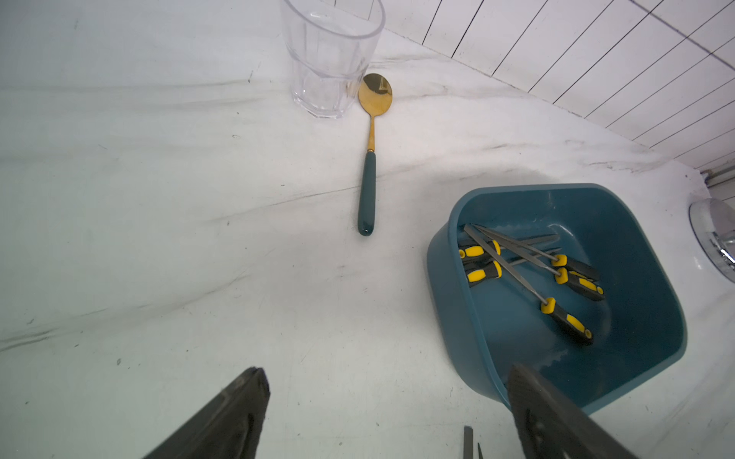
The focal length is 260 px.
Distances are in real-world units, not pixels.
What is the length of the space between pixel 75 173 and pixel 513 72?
52.6cm

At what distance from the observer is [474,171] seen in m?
0.313

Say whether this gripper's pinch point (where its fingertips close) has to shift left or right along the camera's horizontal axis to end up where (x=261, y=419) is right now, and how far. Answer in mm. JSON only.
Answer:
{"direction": "left", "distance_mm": 42}

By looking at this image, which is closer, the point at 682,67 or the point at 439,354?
the point at 439,354

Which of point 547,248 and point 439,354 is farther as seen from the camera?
point 547,248

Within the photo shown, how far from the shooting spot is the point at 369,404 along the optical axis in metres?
0.190

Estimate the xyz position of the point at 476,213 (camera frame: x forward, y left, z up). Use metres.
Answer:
(0.239, -0.089, 0.015)

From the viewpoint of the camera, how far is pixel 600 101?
0.448 meters

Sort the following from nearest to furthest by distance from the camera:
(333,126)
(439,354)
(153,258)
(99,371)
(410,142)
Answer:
(99,371), (153,258), (439,354), (333,126), (410,142)

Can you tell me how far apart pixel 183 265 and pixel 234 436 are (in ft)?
0.475

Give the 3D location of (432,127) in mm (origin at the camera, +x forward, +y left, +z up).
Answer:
(315, -65, 118)

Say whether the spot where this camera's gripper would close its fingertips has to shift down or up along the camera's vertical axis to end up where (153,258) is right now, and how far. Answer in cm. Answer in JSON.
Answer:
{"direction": "up", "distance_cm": 3.3}

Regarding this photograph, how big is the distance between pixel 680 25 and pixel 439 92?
0.335 metres

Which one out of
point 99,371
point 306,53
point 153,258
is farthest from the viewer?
point 306,53

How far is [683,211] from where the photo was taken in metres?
0.458

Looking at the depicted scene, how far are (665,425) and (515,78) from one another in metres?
0.463

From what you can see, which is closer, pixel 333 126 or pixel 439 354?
pixel 439 354

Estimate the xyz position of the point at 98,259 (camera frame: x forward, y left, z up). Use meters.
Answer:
(0.166, 0.181, -0.017)

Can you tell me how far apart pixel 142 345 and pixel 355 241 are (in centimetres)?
15.5

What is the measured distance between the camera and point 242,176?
0.709 feet

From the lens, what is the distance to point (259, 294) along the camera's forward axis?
19.0 centimetres

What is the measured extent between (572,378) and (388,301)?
18.0 cm

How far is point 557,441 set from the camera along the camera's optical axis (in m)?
0.061

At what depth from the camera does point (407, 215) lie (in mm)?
257

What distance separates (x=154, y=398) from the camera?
0.152 meters

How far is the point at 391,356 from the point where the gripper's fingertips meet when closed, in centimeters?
11.9

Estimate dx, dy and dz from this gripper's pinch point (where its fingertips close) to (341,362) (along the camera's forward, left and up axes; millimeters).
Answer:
(98, 28, -42)
